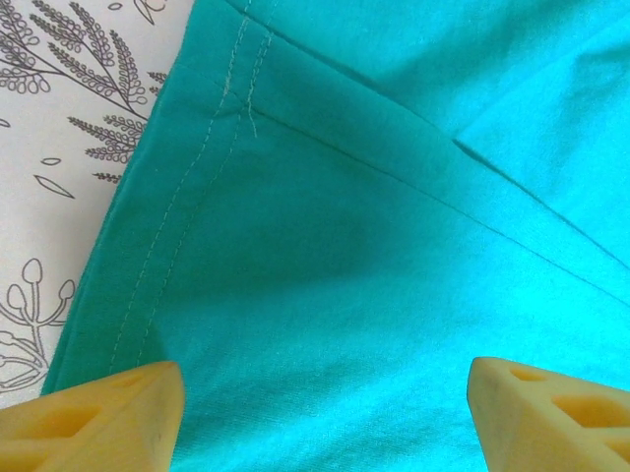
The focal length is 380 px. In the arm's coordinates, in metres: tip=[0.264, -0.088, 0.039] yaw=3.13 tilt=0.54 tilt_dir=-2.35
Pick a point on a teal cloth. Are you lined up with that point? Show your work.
Teal cloth: pixel (372, 194)
Going straight down, the gripper lands at: (295, 345)
Offset right in the image ≈ 0.026 m
Offset up in the image ≈ 0.046 m
Image right, in the arm's axes = (cos(yaw), sin(yaw)) = (cos(3.13), sin(3.13)) = (-1.000, 0.012)
Image up, in the arm's axes = (-sin(yaw), cos(yaw)) = (-0.012, -1.000)
Move = offset right × image right + offset up × image up = 0.026 × (-1.000, 0.012) + 0.046 × (-0.012, -1.000) = (-0.027, -0.046) m
Target = tip + move = (0.264, -0.088) + (-0.027, -0.046) = (0.237, -0.134) m
Length of the move = √((-0.027)² + (-0.046)²) = 0.053 m
Lined up (within 0.02 m)? 0.053 ≥ 0.02, so no
